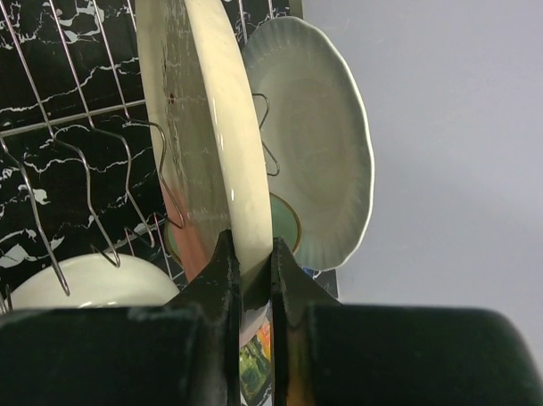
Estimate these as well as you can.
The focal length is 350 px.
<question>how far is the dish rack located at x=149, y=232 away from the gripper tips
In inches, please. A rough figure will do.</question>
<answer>Estimated at 9 in.</answer>
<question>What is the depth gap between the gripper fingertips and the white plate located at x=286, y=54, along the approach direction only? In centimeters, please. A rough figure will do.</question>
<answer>17 cm forward.</answer>
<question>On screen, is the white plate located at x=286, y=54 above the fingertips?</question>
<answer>Yes.</answer>
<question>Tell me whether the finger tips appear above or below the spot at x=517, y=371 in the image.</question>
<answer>The finger tips appear above the spot at x=517, y=371 in the image.</answer>
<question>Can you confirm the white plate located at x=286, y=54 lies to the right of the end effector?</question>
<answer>yes</answer>
